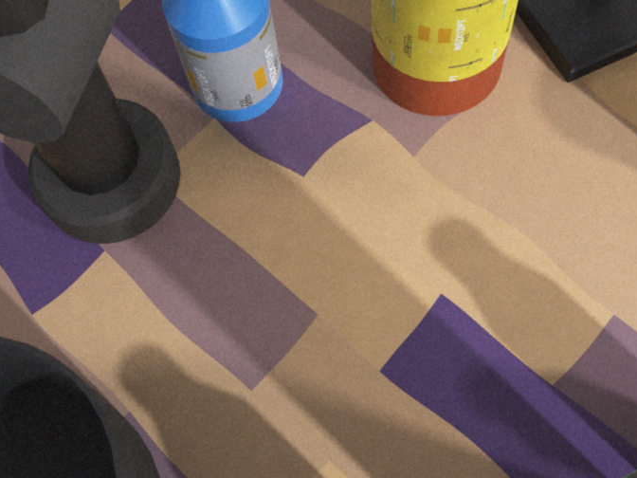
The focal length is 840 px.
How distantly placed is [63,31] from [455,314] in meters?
0.272

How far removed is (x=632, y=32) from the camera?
0.558 m

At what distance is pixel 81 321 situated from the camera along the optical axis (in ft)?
1.696

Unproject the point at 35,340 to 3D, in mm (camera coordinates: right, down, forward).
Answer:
(-176, 63, 513)

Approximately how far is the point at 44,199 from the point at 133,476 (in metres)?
0.195

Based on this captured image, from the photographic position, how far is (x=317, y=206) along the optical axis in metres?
0.539

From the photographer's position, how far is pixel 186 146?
563mm

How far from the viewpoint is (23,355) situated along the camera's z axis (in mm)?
426

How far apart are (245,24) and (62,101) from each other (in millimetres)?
135

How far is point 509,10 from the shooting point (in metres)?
0.488

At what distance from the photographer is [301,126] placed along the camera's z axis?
0.563m

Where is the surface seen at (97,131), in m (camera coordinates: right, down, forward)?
(-0.123, -0.060, 0.461)

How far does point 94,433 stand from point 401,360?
0.185 metres

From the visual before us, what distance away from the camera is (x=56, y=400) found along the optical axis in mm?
493

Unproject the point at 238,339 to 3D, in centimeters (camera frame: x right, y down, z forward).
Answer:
(-4.9, 6.1, 50.6)

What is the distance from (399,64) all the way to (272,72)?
84mm

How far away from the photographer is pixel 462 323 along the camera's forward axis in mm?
501
